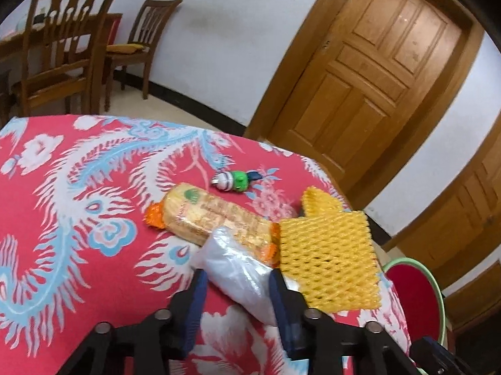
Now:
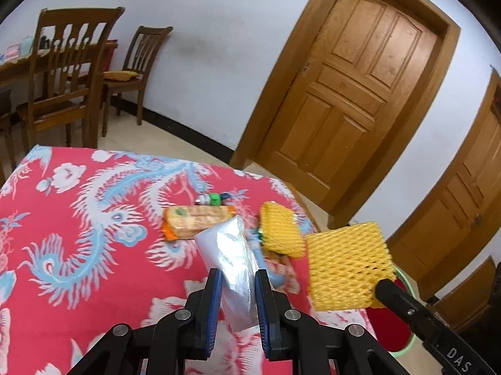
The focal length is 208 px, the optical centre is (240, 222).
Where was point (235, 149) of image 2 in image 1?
[247, 125]
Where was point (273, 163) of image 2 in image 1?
[286, 142]
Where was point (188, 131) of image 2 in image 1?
[196, 106]
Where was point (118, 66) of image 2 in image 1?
[123, 40]
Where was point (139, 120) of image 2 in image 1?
[145, 94]
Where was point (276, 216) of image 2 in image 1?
[323, 206]
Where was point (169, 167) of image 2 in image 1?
[175, 135]
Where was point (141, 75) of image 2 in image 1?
[148, 47]
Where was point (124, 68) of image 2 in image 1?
[130, 41]
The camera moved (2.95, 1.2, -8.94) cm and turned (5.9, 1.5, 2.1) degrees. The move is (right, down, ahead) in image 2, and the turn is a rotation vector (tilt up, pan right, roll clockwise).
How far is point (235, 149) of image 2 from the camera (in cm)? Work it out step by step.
Match in image 1: (247, 125)
Lens distortion: too large to triangulate
Depth by eye: about 147.7 cm
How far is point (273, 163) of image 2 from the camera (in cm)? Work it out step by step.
Match in image 1: (286, 142)
Lens distortion: too large to triangulate
Depth by eye: about 165.5 cm
